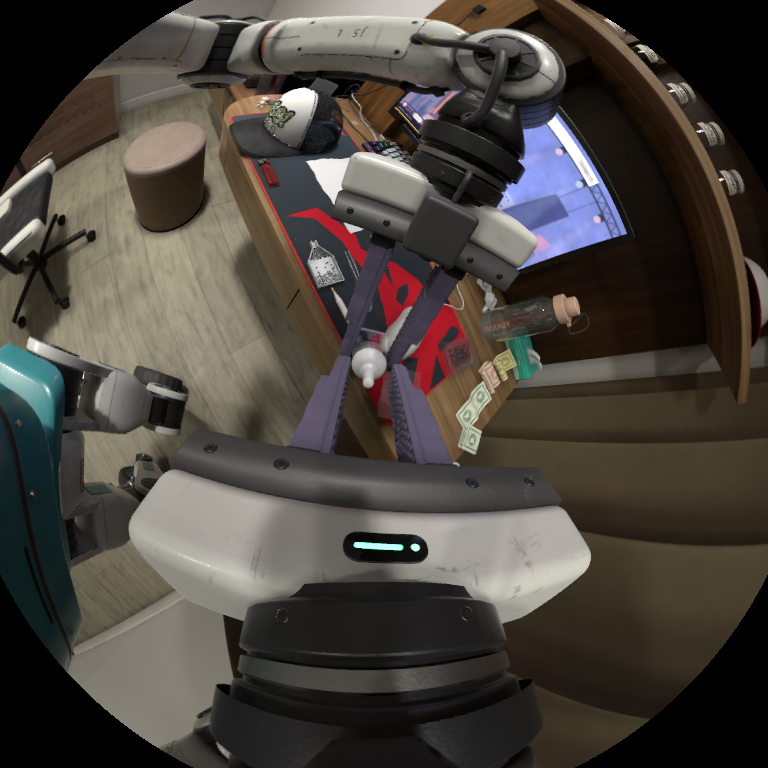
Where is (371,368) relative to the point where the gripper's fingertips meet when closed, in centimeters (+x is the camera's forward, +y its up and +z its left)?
(0.2, 0.5, -0.1)

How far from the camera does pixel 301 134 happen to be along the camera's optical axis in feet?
1.075

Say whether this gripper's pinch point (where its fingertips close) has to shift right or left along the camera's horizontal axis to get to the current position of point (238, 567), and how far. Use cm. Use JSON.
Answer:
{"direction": "left", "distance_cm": 1.8}

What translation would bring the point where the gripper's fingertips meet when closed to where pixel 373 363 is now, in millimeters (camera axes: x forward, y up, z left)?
(7, 9, -3)

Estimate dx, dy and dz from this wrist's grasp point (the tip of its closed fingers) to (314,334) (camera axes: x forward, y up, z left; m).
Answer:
(0.246, 0.082, 0.115)

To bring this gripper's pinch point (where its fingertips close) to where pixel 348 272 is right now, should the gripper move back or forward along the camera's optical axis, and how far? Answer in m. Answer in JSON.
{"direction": "forward", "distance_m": 0.223}

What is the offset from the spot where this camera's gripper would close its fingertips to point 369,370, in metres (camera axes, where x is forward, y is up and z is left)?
(-0.003, 0.003, 0.000)

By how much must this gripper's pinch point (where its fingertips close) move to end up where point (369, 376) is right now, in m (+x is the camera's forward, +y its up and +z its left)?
(-0.013, -0.002, 0.000)

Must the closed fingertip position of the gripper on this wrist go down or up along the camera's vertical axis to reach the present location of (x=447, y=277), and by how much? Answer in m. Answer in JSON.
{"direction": "up", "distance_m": 0.069}

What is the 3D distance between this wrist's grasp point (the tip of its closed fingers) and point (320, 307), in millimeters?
245

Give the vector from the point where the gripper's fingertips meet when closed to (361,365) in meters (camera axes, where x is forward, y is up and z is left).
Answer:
(0.008, 0.007, 0.007)

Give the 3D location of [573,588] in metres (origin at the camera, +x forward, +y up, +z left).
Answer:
(0.243, -0.332, -0.308)

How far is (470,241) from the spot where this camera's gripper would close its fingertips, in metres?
0.125

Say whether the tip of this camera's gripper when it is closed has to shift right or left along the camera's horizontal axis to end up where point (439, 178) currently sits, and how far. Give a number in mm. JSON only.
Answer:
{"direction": "right", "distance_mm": 41}

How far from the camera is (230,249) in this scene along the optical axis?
94.4 cm

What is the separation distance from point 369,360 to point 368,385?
0.105ft

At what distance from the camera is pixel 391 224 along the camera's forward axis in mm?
138

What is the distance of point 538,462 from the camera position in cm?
51.8
